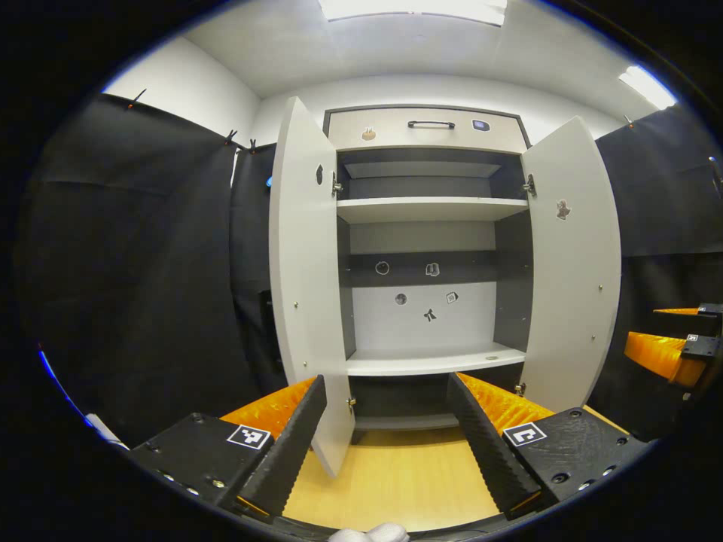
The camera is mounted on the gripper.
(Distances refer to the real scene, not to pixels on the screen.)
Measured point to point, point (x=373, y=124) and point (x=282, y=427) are 59.6 cm apart.
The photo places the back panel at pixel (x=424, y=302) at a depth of 73.9 cm.
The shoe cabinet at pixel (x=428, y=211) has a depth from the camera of 55.9 cm.
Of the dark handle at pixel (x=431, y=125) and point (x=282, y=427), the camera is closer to point (x=282, y=427).
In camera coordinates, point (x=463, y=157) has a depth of 50.4 cm.
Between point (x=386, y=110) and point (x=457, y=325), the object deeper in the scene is point (x=457, y=325).
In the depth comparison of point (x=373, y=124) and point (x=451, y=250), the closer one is point (x=373, y=124).
